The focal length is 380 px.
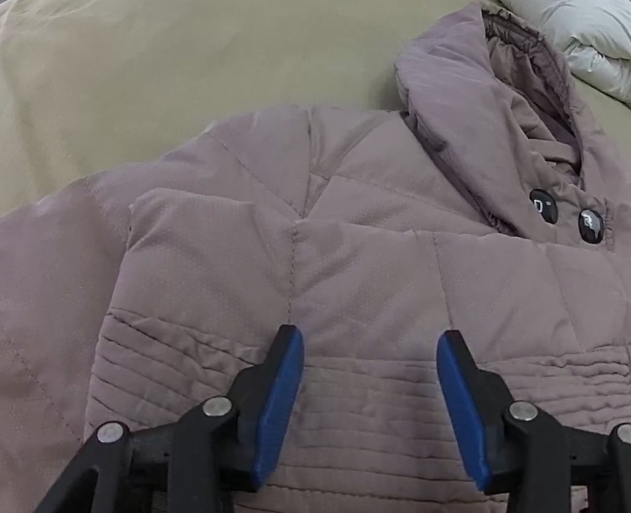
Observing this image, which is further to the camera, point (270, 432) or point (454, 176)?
point (454, 176)

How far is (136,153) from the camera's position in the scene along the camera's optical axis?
18.8 centimetres

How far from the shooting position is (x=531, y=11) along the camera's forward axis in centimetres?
68.7

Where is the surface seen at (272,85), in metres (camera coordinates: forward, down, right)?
(0.261, -0.127, -0.035)

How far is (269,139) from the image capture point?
0.185 m

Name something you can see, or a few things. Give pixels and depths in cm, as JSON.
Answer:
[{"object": "mauve hooded puffer coat", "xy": [368, 282], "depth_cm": 14.1}, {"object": "beige bed", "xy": [135, 61], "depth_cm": 23.7}]

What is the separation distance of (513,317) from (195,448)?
0.442ft

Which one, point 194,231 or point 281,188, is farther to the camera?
point 281,188

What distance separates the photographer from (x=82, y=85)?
0.208 metres

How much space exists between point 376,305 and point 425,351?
25mm

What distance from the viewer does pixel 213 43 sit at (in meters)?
0.277

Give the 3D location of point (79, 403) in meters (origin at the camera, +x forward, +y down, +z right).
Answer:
(0.102, 0.049, -0.081)

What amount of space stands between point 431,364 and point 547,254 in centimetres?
9.4

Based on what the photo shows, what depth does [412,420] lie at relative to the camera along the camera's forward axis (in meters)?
0.113

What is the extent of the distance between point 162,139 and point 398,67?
17.3 cm

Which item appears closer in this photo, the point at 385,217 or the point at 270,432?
the point at 270,432

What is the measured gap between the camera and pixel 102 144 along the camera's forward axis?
0.601ft

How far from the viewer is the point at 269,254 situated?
0.140m
